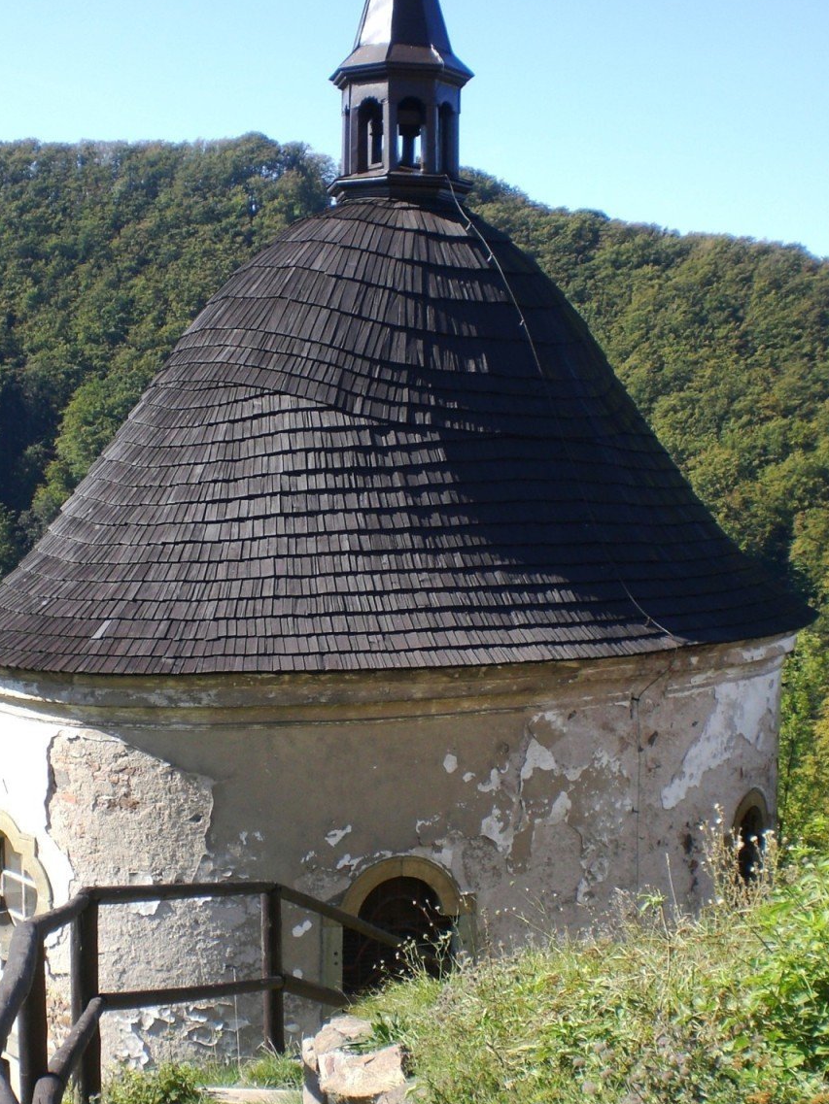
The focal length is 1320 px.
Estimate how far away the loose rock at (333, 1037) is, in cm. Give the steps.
Endpoints: (302, 1057), (370, 1022)
Real span ≈ 30.1 cm
Apparent span = √((370 - 302)² + (1057 - 1022)²) = 76 px
Depth = focal length · real span / apparent span = 1320 · 30.1 / 76 = 522.8 cm
